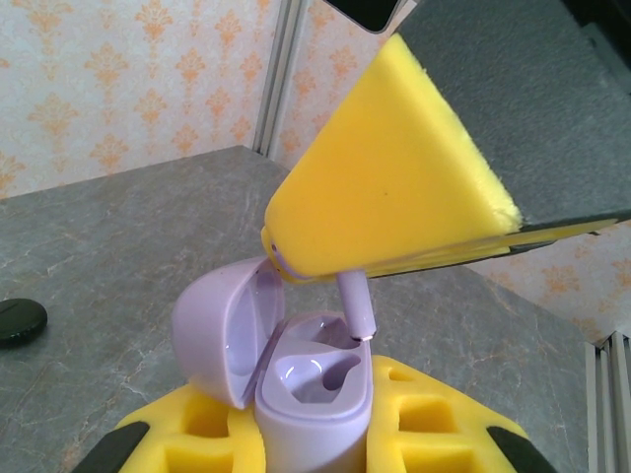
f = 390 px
Quick check: how far is point <284, 259> from the lilac earbud at <357, 312>?
Answer:
Around 0.7 inches.
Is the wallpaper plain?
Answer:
No, it's patterned.
how far between point <582, 266> and point <588, 318>
Answer:
Roughly 3.6 inches.
Compared with the lilac earbud at <357, 312>, is point <588, 318> closer to the camera?
Answer:
nope
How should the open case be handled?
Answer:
Hold it gently by its body and avoid straining the lid's hinge.
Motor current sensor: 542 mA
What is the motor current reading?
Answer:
The motor current reading is 542 mA.
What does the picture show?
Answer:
Yellow gripper parts hold a lilac earbud over an open lilac charging case on a grey surface, with patterned wallpaper behind.
